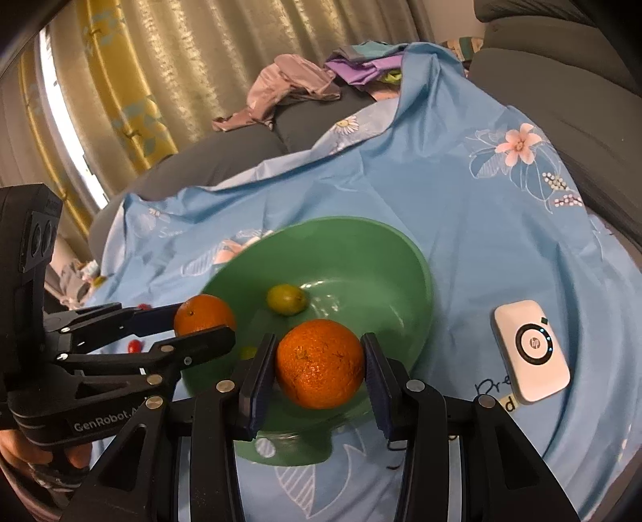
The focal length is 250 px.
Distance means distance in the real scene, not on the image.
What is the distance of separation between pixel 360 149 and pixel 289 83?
0.856 ft

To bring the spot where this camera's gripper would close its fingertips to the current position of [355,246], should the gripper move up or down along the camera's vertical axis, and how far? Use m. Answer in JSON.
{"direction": "up", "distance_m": 0.065}

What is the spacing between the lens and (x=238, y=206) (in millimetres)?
572

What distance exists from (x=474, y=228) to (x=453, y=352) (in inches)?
7.40

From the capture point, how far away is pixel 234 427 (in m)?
0.063

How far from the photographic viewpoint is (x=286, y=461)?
98 millimetres

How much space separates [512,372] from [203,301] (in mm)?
235

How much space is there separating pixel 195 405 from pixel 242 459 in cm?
15.0

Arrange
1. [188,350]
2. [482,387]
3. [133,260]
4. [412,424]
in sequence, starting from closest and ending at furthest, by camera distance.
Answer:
[412,424], [188,350], [482,387], [133,260]

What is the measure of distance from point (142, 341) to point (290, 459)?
0.357 m

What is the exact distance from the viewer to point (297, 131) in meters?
0.553

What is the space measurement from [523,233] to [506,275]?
0.091 meters

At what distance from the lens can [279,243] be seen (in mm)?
259

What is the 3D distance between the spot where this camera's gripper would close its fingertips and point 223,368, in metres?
0.120

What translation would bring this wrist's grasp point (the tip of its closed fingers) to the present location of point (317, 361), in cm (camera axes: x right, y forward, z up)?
(-0.2, -3.6, 0.3)

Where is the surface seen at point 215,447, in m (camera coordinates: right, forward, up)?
(-0.027, 0.049, -0.045)

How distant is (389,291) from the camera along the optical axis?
226mm

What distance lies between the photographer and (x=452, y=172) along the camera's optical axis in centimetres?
40.4

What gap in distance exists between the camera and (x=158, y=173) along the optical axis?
56.5cm

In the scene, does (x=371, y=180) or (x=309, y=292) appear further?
(x=371, y=180)

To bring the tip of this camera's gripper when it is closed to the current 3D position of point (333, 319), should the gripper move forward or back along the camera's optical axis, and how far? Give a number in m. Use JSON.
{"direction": "forward", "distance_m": 0.118}

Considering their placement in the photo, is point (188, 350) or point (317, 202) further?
point (317, 202)

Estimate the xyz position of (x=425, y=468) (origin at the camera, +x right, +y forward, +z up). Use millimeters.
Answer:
(26, 42, -46)

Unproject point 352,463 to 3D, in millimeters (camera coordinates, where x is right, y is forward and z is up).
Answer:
(24, 139, -134)

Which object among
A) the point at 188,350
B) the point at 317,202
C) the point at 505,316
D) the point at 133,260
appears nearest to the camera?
the point at 188,350

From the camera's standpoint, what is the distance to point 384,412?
0.233ft

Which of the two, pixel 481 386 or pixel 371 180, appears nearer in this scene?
pixel 481 386
